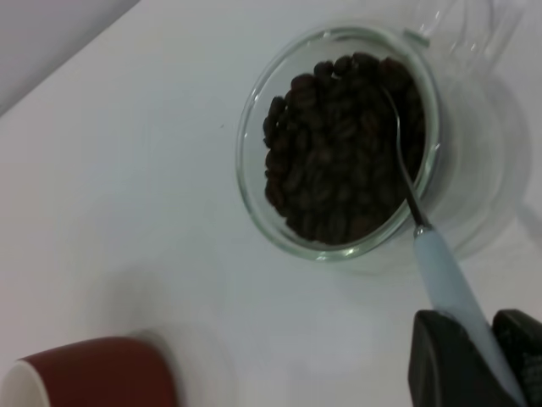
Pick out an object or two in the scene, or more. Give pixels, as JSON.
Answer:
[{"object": "pale-blue-handled metal spoon", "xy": [440, 271]}]

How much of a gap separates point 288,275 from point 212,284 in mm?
62

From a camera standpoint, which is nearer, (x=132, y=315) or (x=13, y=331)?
(x=132, y=315)

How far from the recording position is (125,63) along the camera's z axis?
1.370 feet

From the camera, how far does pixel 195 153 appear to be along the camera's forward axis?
0.353m

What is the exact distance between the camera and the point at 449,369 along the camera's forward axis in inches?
3.78

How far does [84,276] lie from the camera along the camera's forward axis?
1.420 ft

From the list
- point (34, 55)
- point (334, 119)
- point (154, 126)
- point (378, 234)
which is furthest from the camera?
point (34, 55)

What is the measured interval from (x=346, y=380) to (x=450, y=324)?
160 mm

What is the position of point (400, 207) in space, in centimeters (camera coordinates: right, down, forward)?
(4.5, 0.0, 17.5)

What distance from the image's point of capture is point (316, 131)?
206 millimetres

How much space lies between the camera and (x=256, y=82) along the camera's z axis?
321 millimetres

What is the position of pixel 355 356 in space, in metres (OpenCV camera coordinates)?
(0.045, 0.074, 0.261)

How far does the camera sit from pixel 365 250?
17.8 centimetres

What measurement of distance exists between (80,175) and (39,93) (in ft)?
0.400

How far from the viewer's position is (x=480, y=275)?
22.4 cm

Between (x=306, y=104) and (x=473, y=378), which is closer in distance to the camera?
(x=473, y=378)

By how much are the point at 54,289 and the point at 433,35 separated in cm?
37.7
